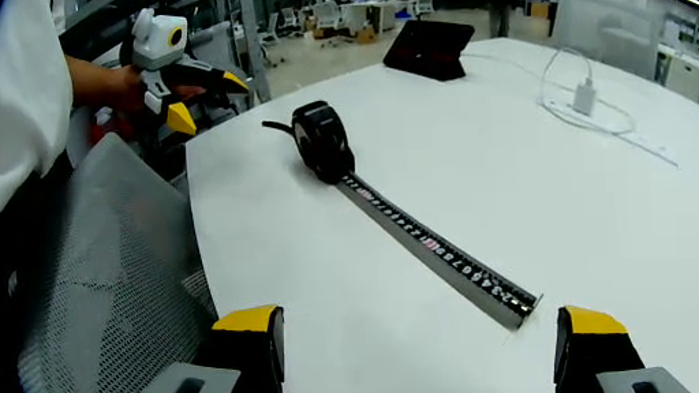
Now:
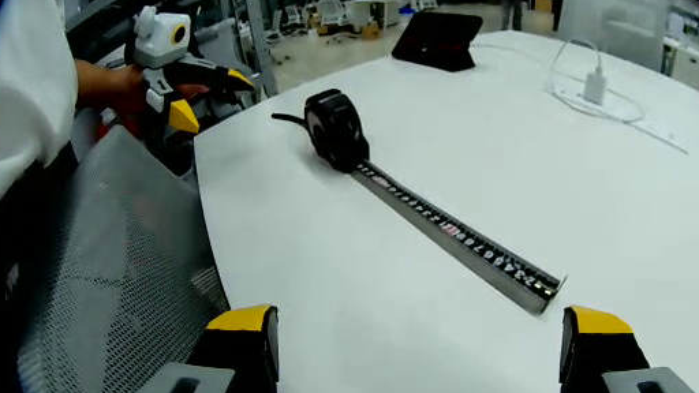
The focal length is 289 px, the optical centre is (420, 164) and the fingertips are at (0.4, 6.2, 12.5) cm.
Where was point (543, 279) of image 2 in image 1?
[520, 296]
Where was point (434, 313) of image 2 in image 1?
[413, 326]
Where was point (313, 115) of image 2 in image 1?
[300, 127]
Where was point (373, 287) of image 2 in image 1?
[355, 298]
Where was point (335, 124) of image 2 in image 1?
[320, 137]
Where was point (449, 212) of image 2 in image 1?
[429, 226]
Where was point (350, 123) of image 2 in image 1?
[335, 136]
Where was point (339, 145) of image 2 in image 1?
[324, 157]
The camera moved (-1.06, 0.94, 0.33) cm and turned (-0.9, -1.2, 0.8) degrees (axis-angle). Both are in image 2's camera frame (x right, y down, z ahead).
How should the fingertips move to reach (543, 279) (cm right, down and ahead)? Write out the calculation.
Same point in image 1: (520, 296)
Lens distortion: too large to triangulate
Estimated depth ~ 19.1 cm
Right of the camera ~ 9.3 cm
Down from the camera ~ 8.6 cm
From the fingertips = (right, down, depth) - fingertips = (9.3, 8.6, 19.1) - (0.4, 6.2, 12.5) = (8.9, 2.4, 6.6) cm
Between the fingers? no
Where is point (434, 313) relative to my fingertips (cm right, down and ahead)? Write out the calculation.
Same point in image 1: (413, 326)
Lens distortion: too large to triangulate
Estimated depth ~ 18.9 cm
Right of the camera ~ 1.0 cm
Down from the camera ~ 10.7 cm
From the fingertips = (right, down, depth) - fingertips = (1.0, 10.7, 18.9) - (0.4, 6.2, 12.5) = (0.6, 4.5, 6.4) cm
Between the fingers? no
